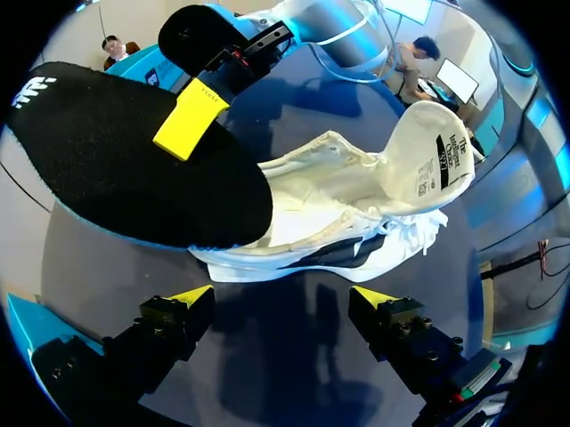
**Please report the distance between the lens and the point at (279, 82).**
14.2in

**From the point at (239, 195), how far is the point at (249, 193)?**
0.3in

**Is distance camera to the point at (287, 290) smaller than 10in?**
yes

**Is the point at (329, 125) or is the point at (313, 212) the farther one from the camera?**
the point at (329, 125)

